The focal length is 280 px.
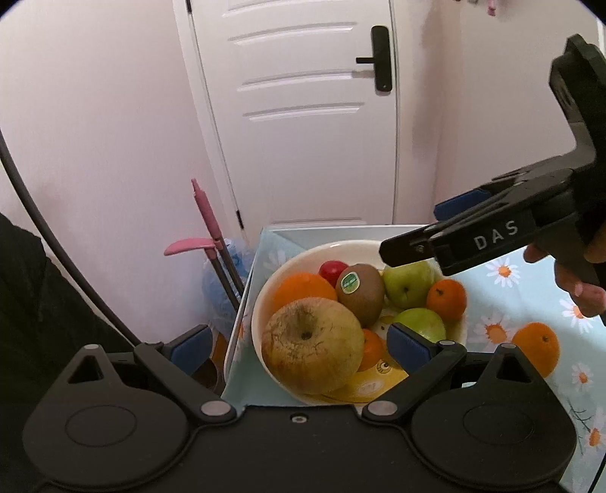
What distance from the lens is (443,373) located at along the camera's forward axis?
0.074 meters

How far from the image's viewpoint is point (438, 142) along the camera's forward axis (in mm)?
1029

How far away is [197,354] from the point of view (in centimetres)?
12.6

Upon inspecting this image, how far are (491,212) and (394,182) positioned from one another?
1.189 meters

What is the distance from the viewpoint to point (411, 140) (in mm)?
1043

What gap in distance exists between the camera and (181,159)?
953 millimetres

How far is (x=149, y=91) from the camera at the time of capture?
2.281ft

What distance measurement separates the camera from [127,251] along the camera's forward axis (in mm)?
675

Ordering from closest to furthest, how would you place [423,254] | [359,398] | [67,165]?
[423,254] < [359,398] < [67,165]

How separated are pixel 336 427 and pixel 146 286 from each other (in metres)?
0.840

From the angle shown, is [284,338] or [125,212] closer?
[284,338]

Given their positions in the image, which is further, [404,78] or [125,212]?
[404,78]

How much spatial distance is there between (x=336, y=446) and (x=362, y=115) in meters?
1.165

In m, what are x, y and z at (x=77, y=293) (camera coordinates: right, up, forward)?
(-0.391, -0.054, 0.383)

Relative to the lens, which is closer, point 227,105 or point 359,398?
point 359,398

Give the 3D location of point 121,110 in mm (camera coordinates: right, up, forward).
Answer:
(-498, 422, 587)

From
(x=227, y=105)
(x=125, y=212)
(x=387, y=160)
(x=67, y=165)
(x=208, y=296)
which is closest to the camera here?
(x=67, y=165)

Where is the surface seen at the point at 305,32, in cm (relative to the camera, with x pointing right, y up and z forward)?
(2.1, 85.5, 79.3)

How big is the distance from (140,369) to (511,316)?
0.339 meters

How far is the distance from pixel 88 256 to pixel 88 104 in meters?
0.376

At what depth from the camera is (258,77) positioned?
93.0 cm

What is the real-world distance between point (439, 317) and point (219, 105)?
1152mm

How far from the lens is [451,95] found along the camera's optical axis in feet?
2.626
